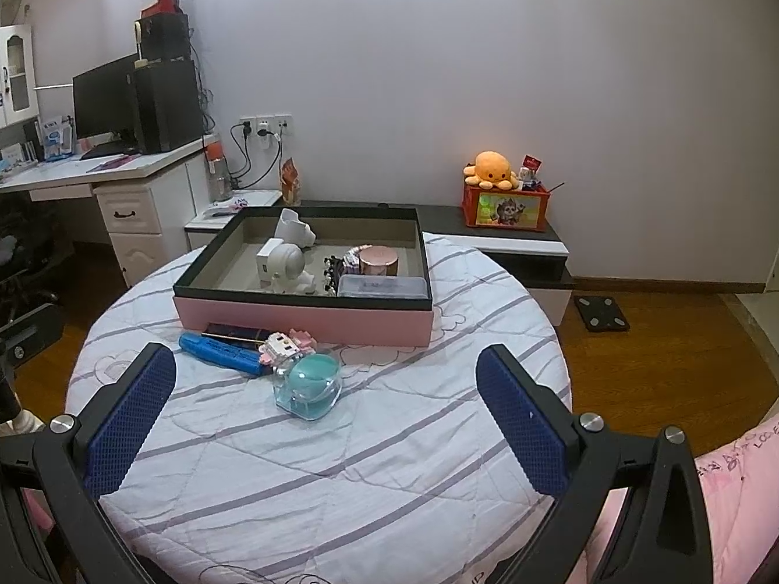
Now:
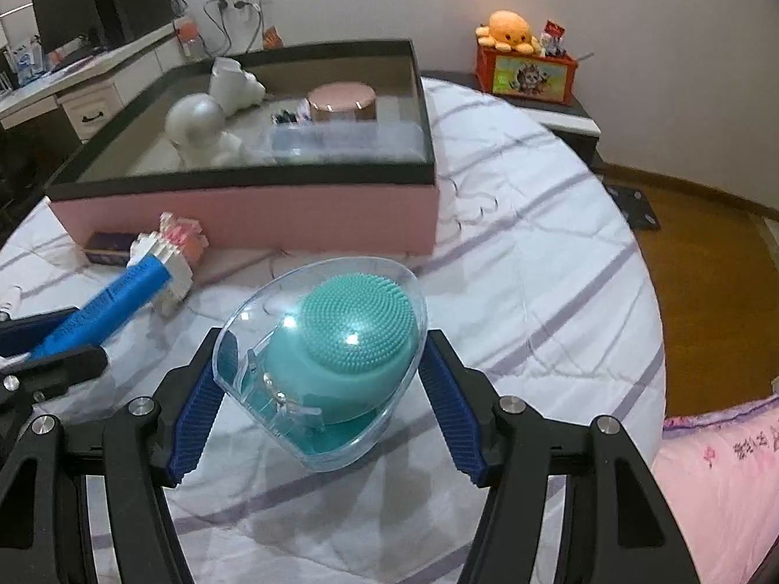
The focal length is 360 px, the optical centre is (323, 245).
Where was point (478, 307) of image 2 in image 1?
[453, 371]
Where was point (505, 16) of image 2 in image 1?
[489, 157]
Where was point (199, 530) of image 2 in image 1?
[316, 480]
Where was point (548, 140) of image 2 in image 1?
[503, 277]
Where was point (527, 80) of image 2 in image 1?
[505, 212]
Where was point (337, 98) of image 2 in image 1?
[374, 256]
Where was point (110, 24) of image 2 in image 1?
[150, 131]
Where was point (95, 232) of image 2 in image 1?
[210, 323]
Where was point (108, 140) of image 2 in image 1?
[207, 258]
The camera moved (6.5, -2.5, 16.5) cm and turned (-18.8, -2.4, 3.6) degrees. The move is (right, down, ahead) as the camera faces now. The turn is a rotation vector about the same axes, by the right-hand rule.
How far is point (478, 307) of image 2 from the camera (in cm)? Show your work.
Same point in image 1: (453, 371)
Lens distortion: too large to triangulate
Depth ≈ 16.6 cm
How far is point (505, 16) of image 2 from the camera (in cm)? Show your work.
Same point in image 1: (489, 157)
Lens distortion: too large to triangulate
Depth ≈ 83.4 cm
